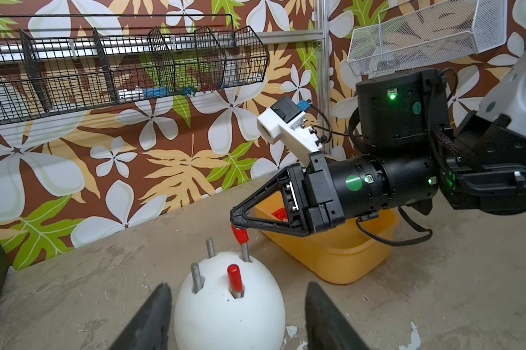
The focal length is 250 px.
Straight-line range from the fingertips to the red sleeve: 14.5 cm.
